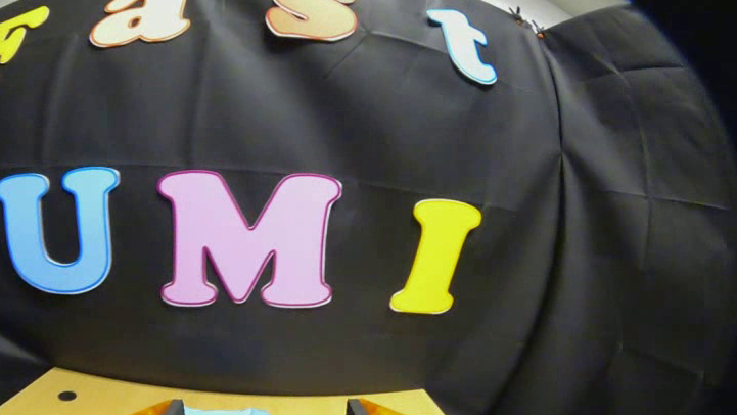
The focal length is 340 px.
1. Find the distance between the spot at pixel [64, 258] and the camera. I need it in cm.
45.6 cm.
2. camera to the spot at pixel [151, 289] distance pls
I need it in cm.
53.8 cm.
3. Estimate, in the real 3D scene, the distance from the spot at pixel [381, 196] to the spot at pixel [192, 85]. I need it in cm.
47.0 cm.
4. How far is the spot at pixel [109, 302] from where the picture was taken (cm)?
50.6 cm.
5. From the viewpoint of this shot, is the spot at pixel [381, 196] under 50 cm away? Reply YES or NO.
NO.
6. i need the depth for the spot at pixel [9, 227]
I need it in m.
0.370 m.
